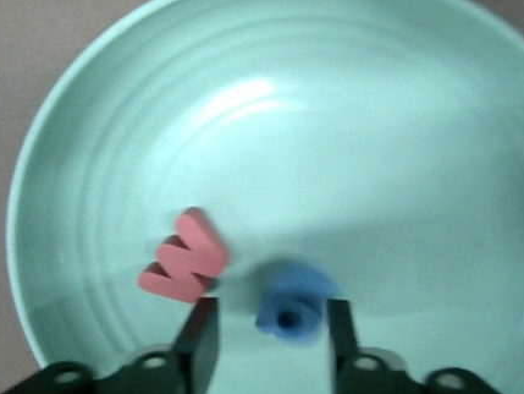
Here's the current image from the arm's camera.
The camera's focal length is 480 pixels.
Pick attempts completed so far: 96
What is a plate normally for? Serving or holding food
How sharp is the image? Somewhat blurry
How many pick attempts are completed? 96 pick attempts have been completed.
What translation, sideways and vertical only, points the jaws at the green plate at (419,82), in metres? 0.049 m right and 0.088 m up.
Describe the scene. A large mint-green plate rests on a grey-brown surface and holds a pink zigzag-shaped piece and a small, blurry blue object with a dark round hole. Two dark gripper fingers reach in from the bottom edge, on either side of the blue object.
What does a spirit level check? It checks whether a surface is perfectly horizontal or vertical.
